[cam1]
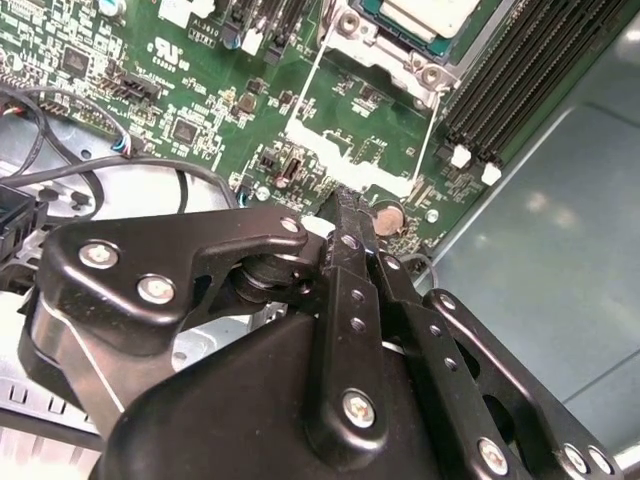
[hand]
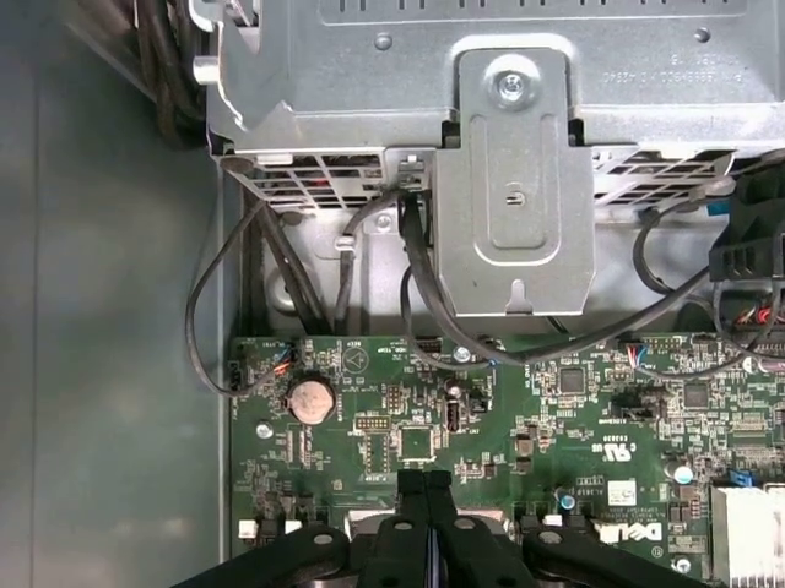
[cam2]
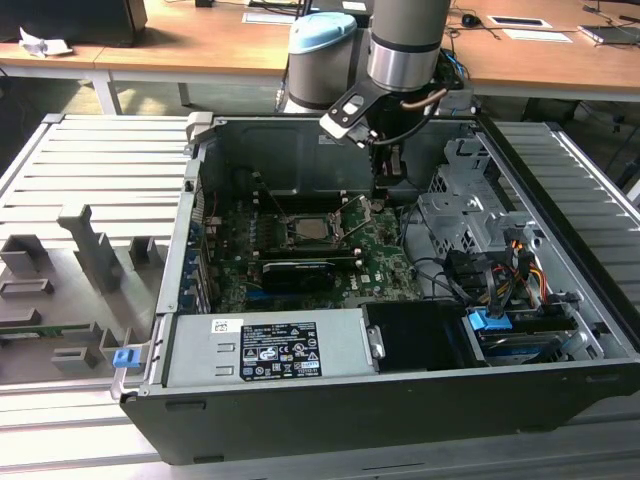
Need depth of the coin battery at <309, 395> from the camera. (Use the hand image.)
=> About 22.6 cm.
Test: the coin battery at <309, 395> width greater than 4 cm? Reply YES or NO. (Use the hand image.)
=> NO.
